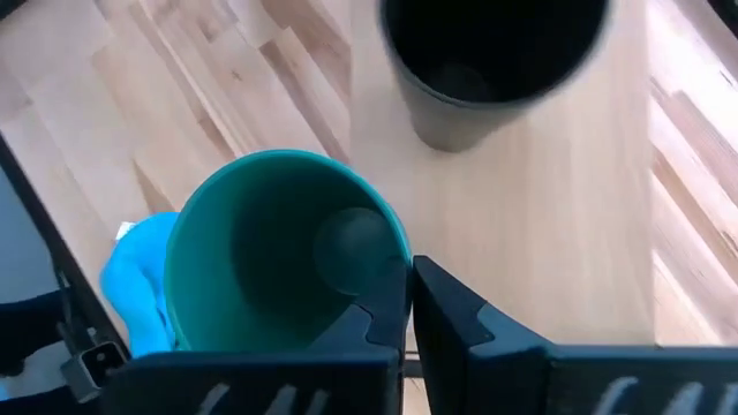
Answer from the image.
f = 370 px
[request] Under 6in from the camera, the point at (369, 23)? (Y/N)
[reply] N.
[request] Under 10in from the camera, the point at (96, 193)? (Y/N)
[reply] N.
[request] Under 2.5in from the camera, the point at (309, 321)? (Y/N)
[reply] N.
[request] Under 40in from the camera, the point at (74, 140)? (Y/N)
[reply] Y.
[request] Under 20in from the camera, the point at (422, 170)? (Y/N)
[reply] Y.
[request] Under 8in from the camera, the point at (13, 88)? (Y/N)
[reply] N.
